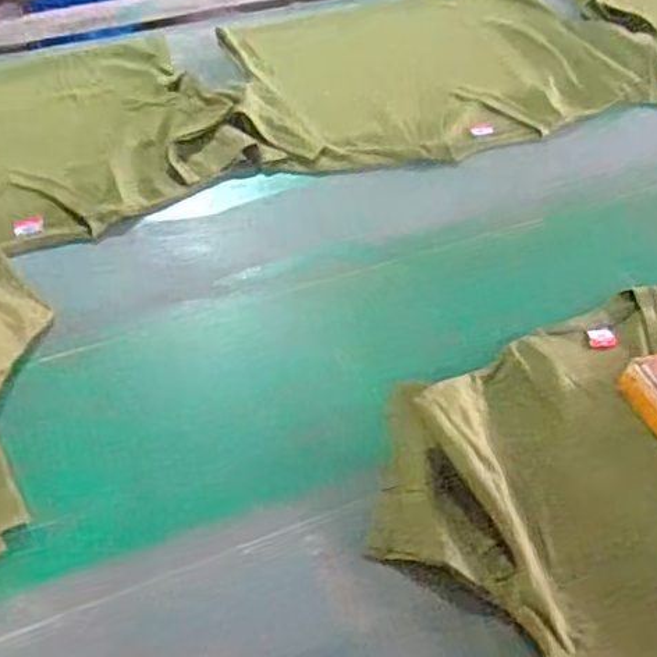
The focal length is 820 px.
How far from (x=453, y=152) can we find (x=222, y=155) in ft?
0.949

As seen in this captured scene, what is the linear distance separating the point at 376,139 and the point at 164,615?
662 mm

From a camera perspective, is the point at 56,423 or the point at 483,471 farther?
the point at 56,423

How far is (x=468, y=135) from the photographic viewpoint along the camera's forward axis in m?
1.068

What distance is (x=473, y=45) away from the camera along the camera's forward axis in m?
1.253

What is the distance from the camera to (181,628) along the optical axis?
65.8 cm

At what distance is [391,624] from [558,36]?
95.1 cm

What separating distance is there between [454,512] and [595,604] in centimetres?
13.5

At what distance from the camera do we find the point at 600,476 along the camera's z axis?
711 millimetres

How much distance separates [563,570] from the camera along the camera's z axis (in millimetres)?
664

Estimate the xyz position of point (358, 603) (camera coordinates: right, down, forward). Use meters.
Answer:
(0.025, 0.225, 0.659)

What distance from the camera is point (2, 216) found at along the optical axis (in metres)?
0.978

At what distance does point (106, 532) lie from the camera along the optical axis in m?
0.712

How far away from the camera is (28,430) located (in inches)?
30.38

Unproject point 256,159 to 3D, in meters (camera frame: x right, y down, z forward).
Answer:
(-0.086, -0.206, 1.024)

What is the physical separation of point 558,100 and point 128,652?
853 mm

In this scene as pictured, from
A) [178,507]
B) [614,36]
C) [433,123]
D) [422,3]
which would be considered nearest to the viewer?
[178,507]

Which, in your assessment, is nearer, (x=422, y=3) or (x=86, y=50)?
(x=86, y=50)

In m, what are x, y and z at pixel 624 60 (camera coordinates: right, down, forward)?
(0.432, -0.391, 1.186)

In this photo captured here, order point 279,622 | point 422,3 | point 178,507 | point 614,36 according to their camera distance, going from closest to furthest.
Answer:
point 279,622 < point 178,507 < point 614,36 < point 422,3

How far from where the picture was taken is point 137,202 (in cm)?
95.9

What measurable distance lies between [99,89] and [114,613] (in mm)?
711

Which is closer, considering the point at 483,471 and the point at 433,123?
the point at 483,471
